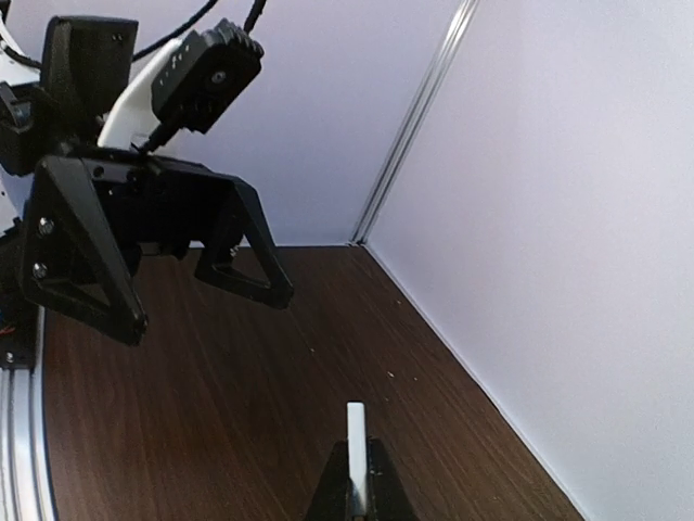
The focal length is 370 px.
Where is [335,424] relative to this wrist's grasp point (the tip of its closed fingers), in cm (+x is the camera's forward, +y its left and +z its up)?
(39.2, 2.5, -18.0)

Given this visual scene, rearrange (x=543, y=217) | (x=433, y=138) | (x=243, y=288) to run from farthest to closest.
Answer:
(x=433, y=138), (x=543, y=217), (x=243, y=288)

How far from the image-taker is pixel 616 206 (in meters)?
0.486

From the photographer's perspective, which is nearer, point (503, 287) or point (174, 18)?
point (174, 18)

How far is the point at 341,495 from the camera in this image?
0.212 feet

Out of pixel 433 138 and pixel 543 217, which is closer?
pixel 543 217

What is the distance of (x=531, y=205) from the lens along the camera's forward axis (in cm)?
61.2

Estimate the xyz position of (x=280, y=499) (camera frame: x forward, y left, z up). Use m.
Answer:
(0.365, 0.085, -0.285)

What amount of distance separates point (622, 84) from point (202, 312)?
2.613 ft

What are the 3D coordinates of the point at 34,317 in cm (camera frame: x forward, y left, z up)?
(38.0, 45.0, -8.4)

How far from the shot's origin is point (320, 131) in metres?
0.716

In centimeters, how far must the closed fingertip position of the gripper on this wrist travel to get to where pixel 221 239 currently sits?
15.6

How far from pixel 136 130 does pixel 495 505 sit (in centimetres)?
62.0

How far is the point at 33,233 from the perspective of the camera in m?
0.110

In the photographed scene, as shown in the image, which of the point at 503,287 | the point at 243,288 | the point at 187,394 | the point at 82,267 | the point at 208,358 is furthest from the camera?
the point at 503,287

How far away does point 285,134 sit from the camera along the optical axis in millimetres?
677

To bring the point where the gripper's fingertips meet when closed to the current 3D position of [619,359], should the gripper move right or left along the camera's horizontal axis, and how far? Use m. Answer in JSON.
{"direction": "right", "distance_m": 0.434}

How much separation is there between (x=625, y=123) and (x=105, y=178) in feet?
2.202

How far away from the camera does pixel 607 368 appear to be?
19.23 inches

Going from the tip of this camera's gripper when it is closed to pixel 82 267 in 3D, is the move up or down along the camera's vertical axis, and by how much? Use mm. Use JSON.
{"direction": "up", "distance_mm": 50}

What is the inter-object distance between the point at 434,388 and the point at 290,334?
271mm

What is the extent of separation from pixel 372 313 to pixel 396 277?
0.175 meters

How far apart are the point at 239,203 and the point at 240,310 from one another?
1.398 feet

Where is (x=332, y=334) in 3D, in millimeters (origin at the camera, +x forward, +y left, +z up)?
(634, 35, -134)

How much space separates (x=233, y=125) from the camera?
609mm

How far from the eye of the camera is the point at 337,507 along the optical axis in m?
0.061

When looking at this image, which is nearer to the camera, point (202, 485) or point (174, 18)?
point (202, 485)
